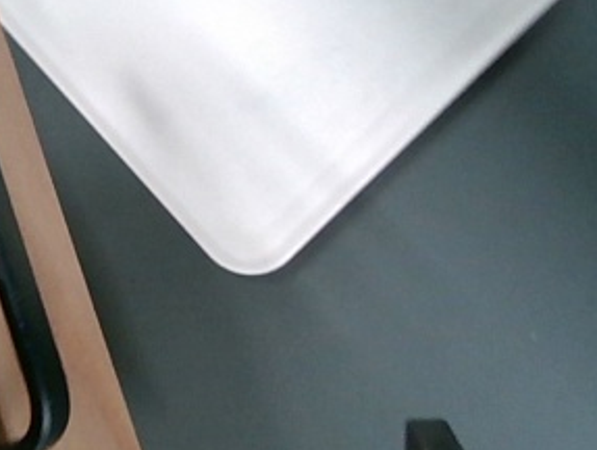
depth to the point at (548, 84): 444 mm.
depth to the point at (358, 369): 476 mm.
depth to the point at (502, 142): 451 mm.
depth to the point at (546, 401): 457 mm.
depth to the point at (123, 148): 493 mm.
depth to the point at (464, 323): 463 mm.
